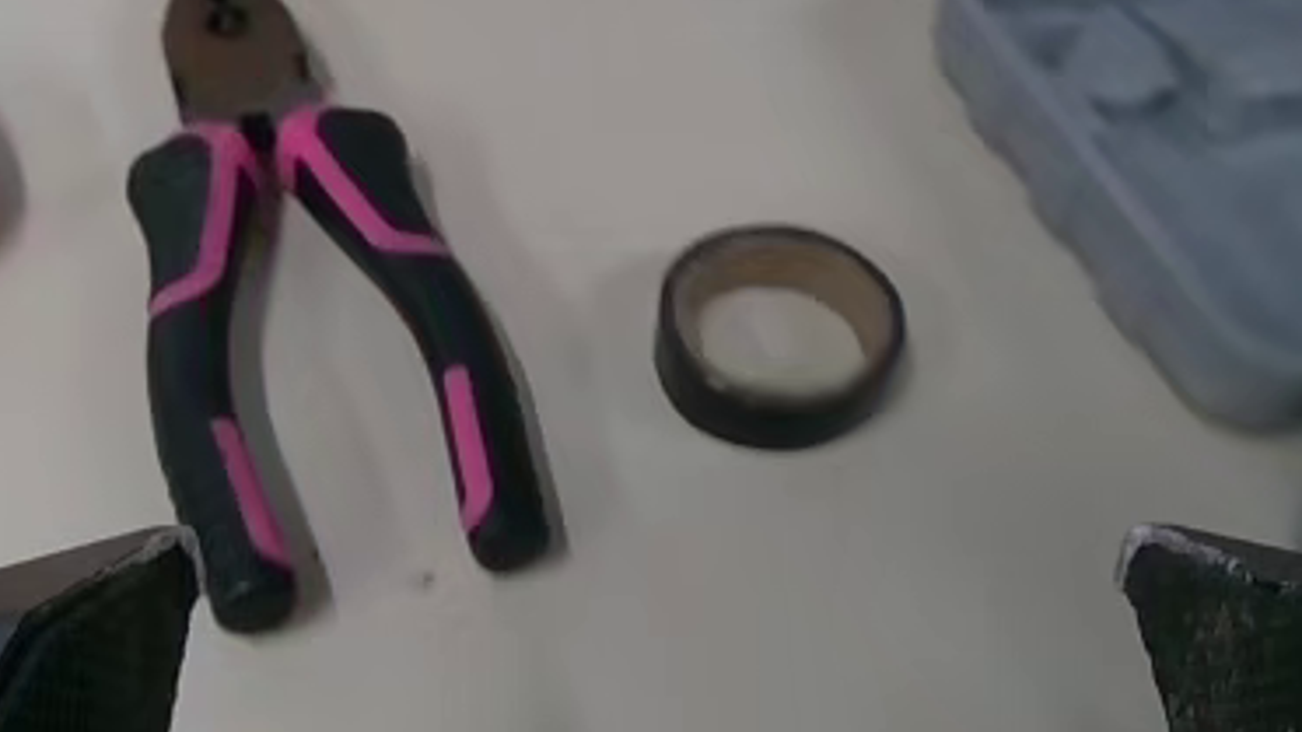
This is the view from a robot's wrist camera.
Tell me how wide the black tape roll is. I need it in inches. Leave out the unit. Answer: 1.6
